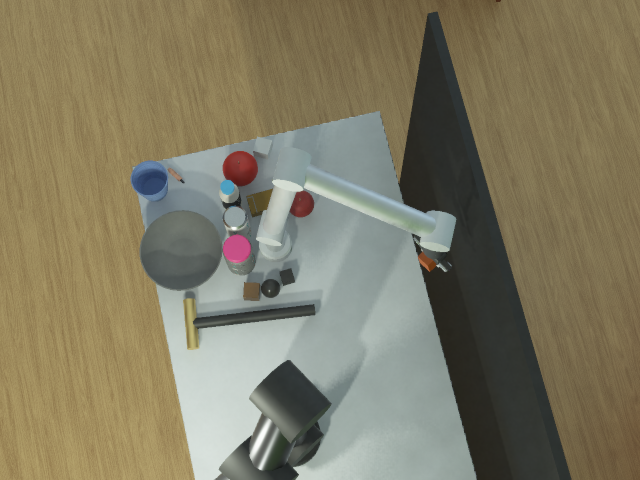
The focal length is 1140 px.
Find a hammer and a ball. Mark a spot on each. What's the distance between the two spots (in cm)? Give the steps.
Hammer: pixel (235, 318), depth: about 249.9 cm
Ball: pixel (270, 288), depth: about 249.8 cm
Difference in the image plane: about 10.1 cm
Depth difference = 249.9 - 249.8 = 0.1 cm
Straight-line distance = sqrt(difference in the image plane^2 + depth difference^2) = sqrt(10.1^2 + 0.1^2) = 10.1 cm
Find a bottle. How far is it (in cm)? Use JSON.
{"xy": [229, 194], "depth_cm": 247.6}
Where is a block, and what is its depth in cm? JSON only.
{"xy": [262, 148], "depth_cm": 258.9}
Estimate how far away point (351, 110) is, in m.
3.415
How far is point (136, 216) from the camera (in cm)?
334.0
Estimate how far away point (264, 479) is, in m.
2.000
